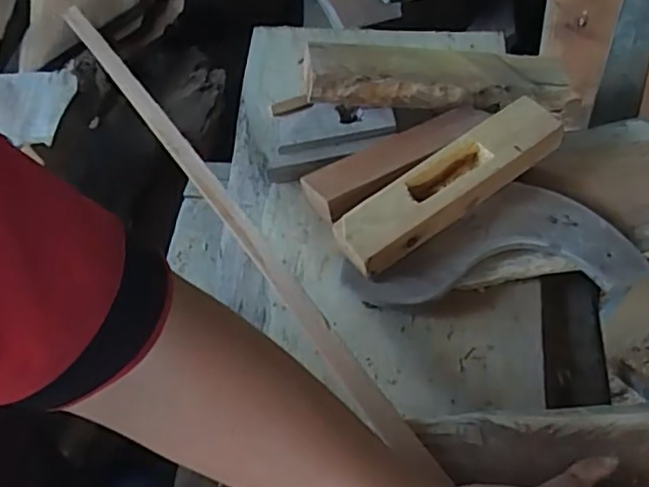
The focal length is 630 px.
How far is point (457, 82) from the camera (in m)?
0.581
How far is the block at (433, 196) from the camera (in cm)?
51.7
